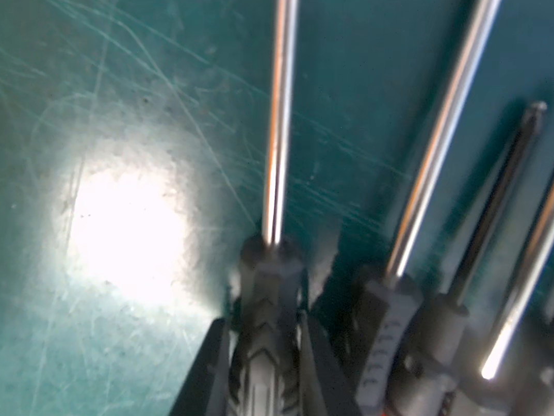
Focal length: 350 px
**Question:** From the wrist camera view, is the flat-blade screwdriver seen at (388, 296) on the gripper's left side?
**Answer:** no

